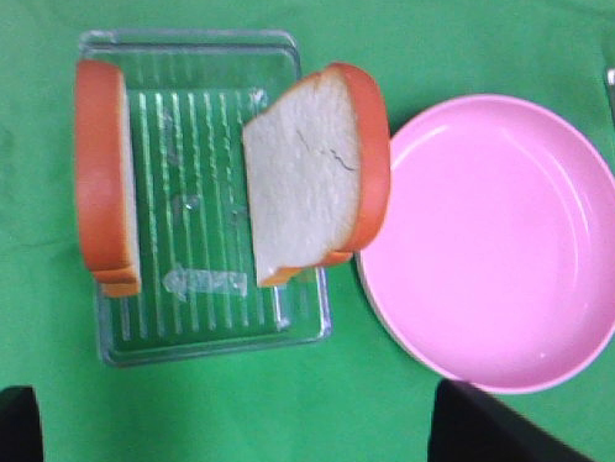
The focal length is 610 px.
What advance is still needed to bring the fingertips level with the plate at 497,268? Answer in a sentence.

Measured along the approach axis, the fingertips are short of the plate at 497,268 by 30.7 cm.

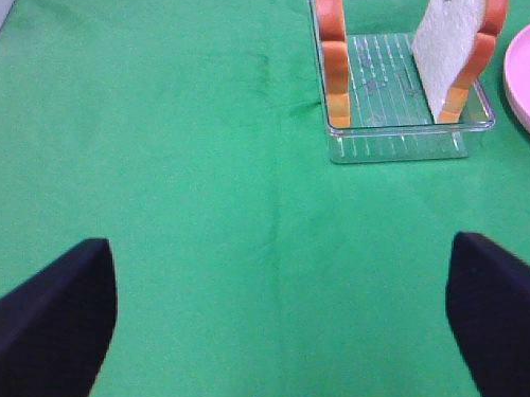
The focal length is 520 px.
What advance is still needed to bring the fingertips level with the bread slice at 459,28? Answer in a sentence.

Measured along the approach axis, the fingertips are short of the bread slice at 459,28 by 32.6 cm.

